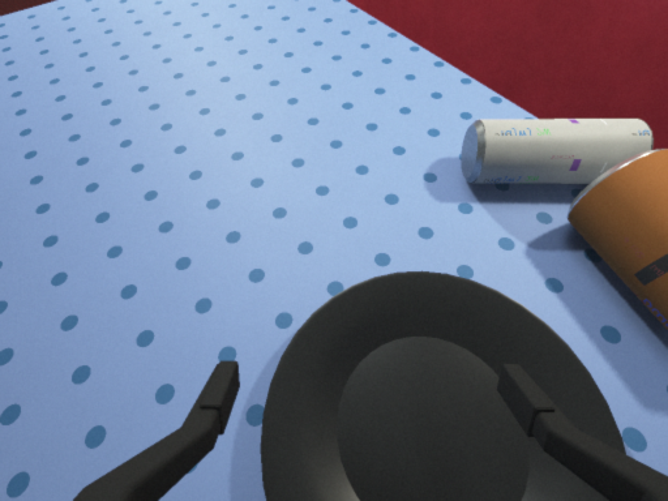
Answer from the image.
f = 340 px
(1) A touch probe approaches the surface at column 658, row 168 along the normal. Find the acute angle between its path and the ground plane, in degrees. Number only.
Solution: 77
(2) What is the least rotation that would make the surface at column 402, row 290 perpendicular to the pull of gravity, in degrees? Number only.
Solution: 23
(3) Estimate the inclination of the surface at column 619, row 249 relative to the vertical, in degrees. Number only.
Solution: 1
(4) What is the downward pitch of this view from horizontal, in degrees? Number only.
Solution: 58
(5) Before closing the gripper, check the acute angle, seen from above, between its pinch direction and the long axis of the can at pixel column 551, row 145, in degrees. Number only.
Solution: 3
